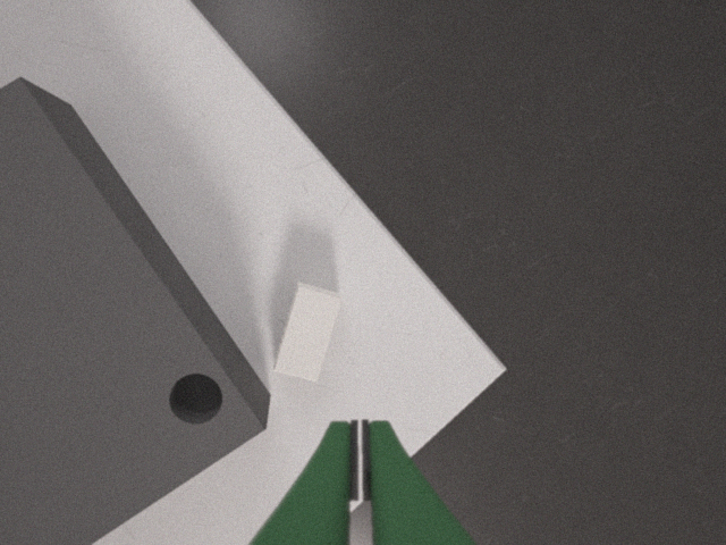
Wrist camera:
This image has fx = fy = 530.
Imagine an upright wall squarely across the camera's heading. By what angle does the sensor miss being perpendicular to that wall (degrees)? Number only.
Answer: 9
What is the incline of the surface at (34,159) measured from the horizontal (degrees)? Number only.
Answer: 0
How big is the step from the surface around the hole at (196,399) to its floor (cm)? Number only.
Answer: 1.4
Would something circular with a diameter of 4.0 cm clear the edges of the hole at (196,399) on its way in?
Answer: no
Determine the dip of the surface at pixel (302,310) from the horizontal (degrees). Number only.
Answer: 0
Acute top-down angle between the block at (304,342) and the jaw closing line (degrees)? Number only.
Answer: 72
